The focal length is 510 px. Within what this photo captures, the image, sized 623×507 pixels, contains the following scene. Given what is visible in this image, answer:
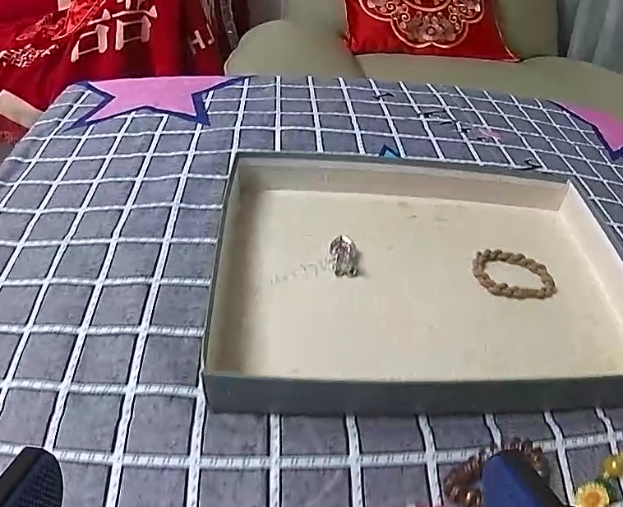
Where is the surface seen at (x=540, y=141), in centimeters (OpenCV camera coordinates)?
(26.6, -13.4, 53.9)

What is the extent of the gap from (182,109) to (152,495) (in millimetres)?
423

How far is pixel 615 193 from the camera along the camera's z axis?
47.6cm

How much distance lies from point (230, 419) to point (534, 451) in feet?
0.52

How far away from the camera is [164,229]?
363 mm

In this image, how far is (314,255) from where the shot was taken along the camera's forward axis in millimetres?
345

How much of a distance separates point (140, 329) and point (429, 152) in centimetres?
32.6

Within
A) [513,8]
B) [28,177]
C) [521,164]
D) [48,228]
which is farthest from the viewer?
[513,8]

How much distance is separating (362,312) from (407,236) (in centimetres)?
8.8

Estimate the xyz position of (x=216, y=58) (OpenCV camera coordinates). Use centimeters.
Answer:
(-18.3, -39.5, 95.4)

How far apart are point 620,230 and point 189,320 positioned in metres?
0.39

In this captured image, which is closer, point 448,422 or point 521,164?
point 448,422

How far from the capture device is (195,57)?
3.071 feet

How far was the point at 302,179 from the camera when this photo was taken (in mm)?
402

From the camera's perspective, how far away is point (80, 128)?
0.49m

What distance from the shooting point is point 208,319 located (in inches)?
10.05

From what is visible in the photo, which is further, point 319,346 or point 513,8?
point 513,8

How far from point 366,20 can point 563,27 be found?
70.6 centimetres

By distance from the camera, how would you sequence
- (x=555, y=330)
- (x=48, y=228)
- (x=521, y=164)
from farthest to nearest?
(x=521, y=164) > (x=48, y=228) > (x=555, y=330)

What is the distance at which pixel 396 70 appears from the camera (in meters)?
0.99

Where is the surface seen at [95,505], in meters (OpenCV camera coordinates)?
(-0.102, 0.118, 0.203)

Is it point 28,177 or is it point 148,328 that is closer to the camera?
point 148,328

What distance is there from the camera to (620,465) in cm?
22.6
